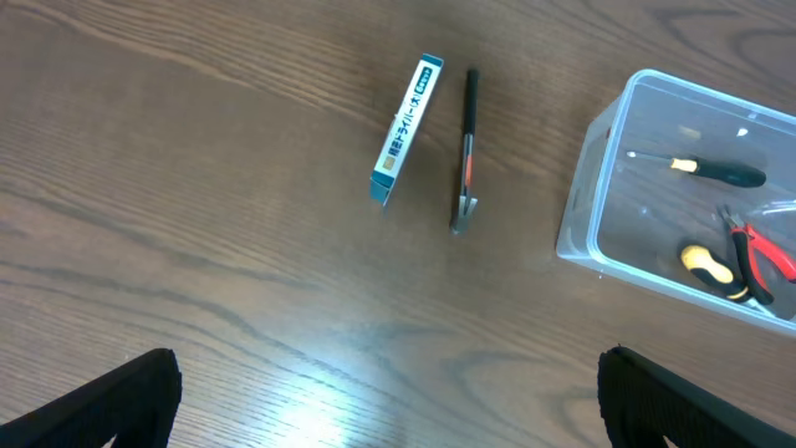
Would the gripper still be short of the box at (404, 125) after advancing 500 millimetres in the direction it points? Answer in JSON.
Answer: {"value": false}
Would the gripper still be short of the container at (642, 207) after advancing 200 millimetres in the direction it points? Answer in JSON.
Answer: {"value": true}
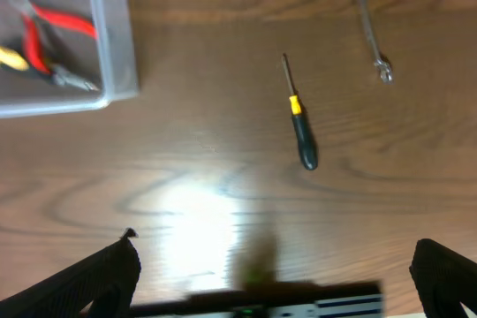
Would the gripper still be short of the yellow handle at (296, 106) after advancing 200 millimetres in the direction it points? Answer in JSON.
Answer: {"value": true}
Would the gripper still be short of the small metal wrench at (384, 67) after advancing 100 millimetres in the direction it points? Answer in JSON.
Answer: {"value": true}
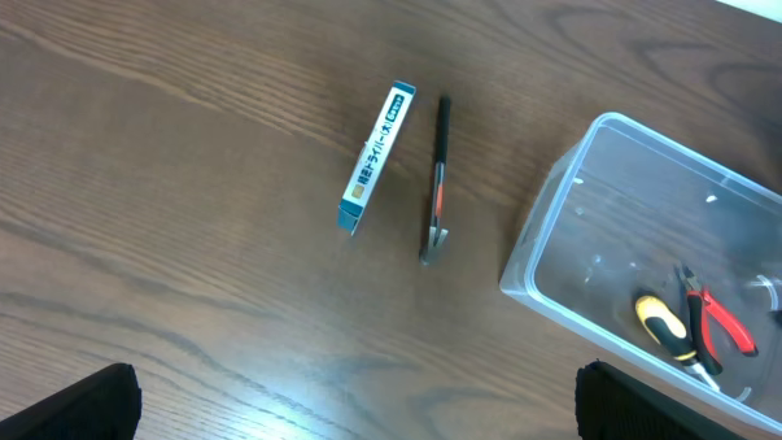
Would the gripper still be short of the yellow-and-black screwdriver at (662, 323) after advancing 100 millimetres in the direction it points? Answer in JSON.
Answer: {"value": true}
